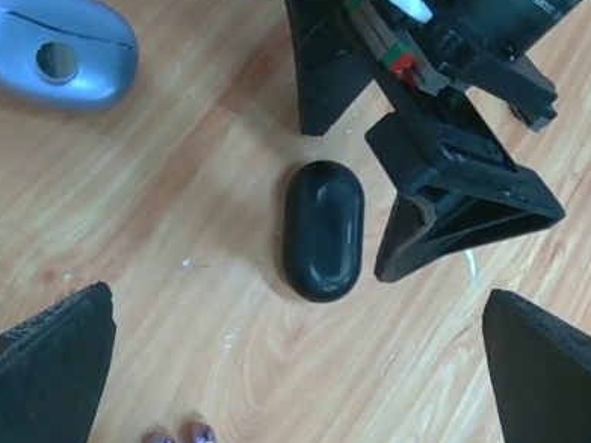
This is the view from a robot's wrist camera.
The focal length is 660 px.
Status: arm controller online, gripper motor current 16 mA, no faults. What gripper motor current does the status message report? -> 16 mA
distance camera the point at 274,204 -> 12.4 in or so.
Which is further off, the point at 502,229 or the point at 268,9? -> The point at 268,9, I'd say.
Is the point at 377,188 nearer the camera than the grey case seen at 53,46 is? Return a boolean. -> false
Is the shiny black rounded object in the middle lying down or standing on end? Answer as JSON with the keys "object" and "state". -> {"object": "shiny black rounded object", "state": "lying down"}
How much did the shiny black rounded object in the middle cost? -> Can't tell from the photo
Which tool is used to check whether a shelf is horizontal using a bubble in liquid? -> A spirit level
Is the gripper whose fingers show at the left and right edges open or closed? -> Open
